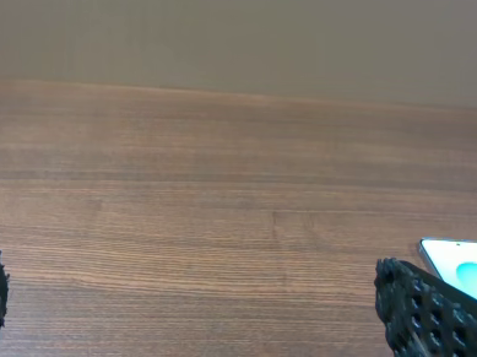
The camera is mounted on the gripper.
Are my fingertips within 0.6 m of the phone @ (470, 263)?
yes
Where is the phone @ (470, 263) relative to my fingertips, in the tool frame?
0.229 m right, 0.169 m down, 0.182 m forward
